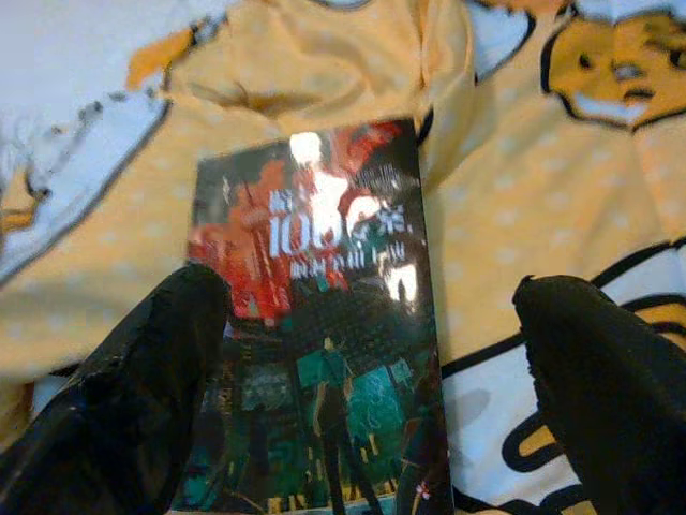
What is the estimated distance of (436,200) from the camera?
241 mm

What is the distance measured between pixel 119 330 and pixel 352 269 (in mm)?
155

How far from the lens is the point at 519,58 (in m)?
0.29

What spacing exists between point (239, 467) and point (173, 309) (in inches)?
5.80

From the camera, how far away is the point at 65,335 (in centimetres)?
24.7

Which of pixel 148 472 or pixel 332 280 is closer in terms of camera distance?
pixel 148 472

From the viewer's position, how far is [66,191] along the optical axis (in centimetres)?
28.9

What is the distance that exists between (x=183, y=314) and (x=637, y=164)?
0.24 metres

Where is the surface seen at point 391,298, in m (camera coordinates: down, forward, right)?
(0.022, 0.208, 0.024)

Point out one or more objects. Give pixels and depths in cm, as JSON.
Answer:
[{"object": "cover", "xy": [322, 355], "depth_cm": 20.6}]

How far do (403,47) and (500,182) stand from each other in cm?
12.3

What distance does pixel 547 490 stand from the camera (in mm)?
159

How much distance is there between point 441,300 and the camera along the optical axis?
207mm

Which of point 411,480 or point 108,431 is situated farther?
point 411,480

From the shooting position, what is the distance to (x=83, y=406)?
0.188 ft

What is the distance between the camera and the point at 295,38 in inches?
13.16

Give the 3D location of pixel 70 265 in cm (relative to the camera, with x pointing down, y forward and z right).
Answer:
(0.7, 25.0, -15.8)
